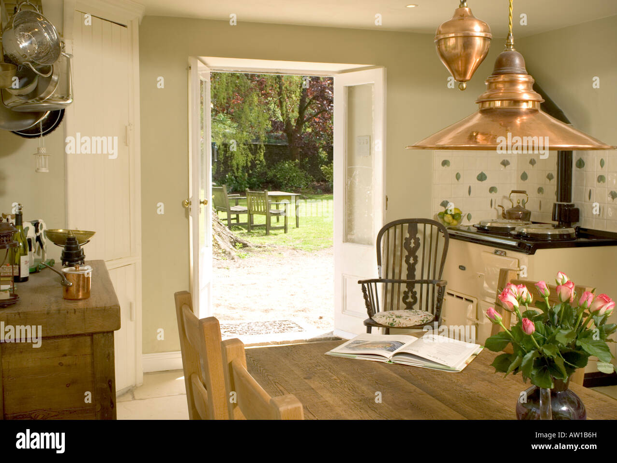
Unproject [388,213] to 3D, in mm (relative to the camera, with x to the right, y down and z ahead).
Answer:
(645, -146, 5022)

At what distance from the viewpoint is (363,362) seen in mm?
2198

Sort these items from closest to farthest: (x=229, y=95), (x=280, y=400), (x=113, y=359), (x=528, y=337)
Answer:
(x=280, y=400), (x=528, y=337), (x=113, y=359), (x=229, y=95)

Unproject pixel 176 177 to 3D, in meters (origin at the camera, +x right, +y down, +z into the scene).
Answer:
(-0.94, -0.38, 4.49)

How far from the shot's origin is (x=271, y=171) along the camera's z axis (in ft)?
35.8

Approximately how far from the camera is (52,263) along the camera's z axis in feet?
10.1

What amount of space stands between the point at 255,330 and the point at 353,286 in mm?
1183

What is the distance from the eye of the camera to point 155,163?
4.43 metres

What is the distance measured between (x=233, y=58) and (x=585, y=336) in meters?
3.60

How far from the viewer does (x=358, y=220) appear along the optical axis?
514cm

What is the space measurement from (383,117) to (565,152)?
1.37m

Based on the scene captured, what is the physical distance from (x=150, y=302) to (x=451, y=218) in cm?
244

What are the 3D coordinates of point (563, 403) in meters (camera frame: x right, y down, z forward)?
(0.63, 0.42, 1.54)

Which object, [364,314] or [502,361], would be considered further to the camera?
[364,314]

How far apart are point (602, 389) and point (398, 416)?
2994 mm

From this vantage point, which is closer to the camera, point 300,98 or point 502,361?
point 502,361

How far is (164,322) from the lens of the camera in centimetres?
454

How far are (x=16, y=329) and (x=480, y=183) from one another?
407 cm

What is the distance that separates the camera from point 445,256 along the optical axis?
456cm

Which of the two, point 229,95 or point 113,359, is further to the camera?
point 229,95

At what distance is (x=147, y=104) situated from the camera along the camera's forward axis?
4.37 metres

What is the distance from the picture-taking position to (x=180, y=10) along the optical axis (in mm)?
4204

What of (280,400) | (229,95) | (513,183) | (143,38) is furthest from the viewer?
(229,95)
